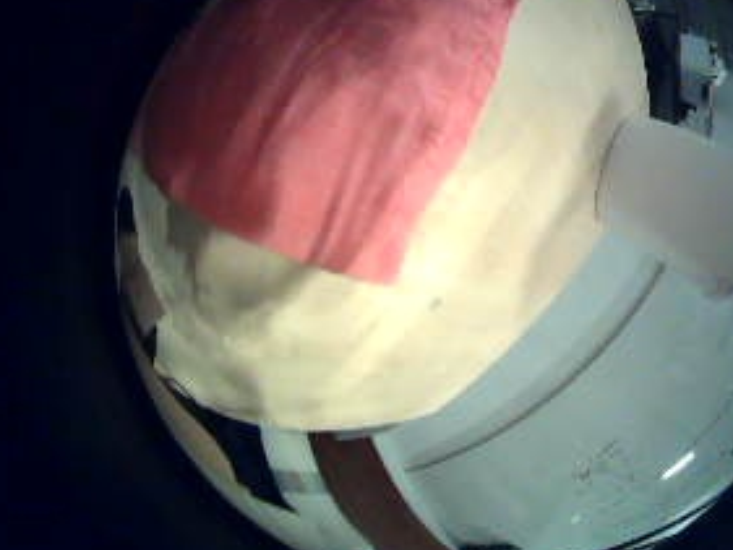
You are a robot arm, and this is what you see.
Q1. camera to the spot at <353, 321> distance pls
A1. 150 millimeters

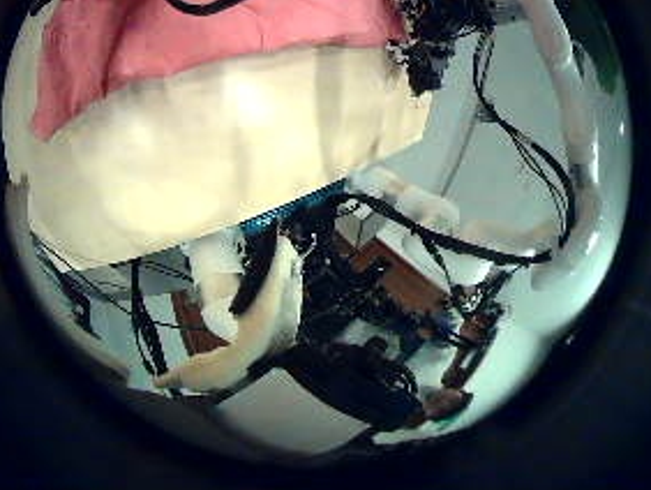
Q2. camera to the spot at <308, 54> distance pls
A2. 136 millimeters

